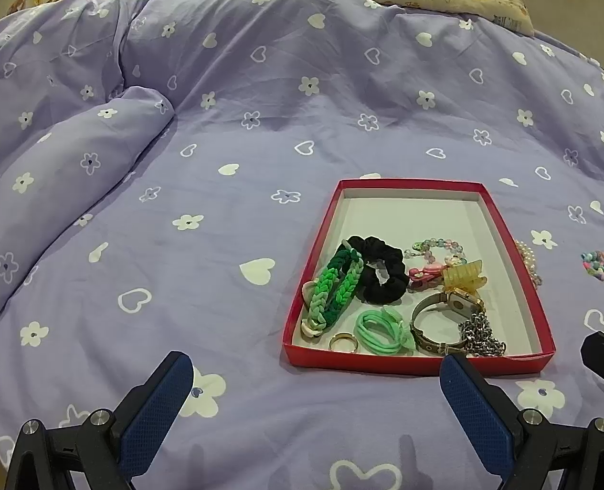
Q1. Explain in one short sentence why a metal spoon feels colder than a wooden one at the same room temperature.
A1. Metal conducts heat away from your hand faster than wood does.

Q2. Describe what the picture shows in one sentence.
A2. A shallow red-edged box holding hair ties, bracelets, a watch and other small accessories sits on purple fabric printed with hearts and flowers, with two gripper fingers in the foreground.

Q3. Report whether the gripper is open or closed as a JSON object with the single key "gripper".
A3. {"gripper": "open"}

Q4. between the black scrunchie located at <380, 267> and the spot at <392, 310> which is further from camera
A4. The black scrunchie located at <380, 267>.

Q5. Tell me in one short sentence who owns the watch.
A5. I can't tell from the photo who owns the watch.

